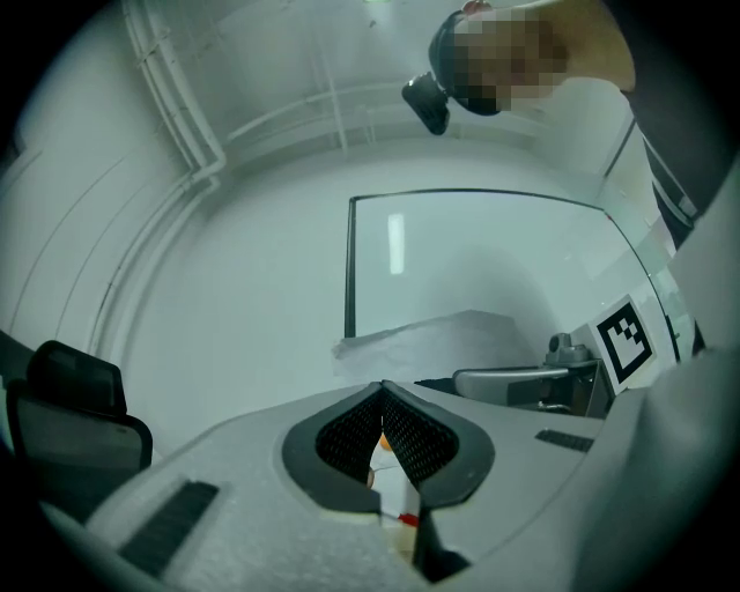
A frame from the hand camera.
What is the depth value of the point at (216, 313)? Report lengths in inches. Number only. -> 28.2
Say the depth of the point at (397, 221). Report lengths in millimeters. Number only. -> 410
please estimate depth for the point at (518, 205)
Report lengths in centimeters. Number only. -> 40.8
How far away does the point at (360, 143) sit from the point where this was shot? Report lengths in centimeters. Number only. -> 154.0
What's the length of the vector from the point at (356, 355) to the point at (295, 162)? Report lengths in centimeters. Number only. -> 216.8
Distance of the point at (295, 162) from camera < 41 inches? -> no
